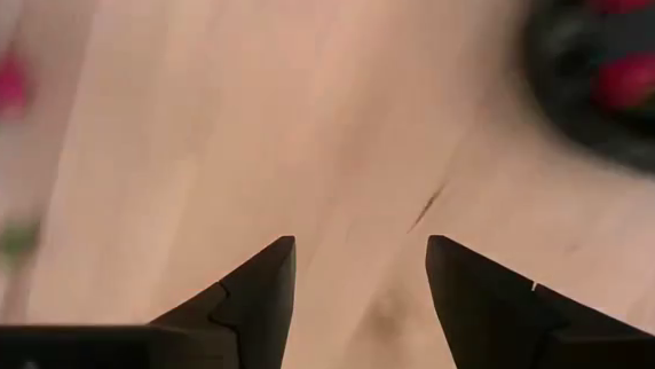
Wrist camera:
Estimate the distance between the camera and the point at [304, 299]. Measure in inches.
10.5 in
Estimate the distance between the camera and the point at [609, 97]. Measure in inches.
8.1 in
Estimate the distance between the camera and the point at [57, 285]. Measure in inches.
11.0 in
